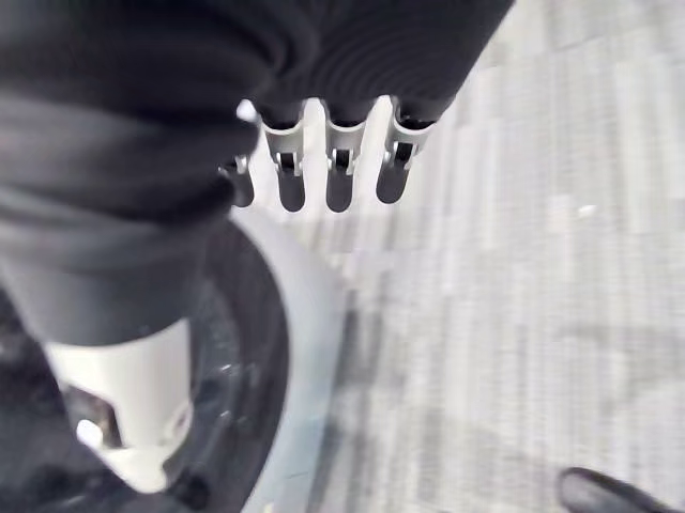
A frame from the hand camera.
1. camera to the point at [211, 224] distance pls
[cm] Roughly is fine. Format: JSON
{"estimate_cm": 8}
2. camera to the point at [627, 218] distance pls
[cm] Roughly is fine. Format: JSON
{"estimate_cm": 58}
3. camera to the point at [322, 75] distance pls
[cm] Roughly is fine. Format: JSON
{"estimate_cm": 8}
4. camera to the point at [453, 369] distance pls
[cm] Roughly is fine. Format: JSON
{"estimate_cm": 59}
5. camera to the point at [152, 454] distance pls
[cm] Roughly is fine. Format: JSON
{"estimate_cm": 10}
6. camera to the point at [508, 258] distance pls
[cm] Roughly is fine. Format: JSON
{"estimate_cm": 63}
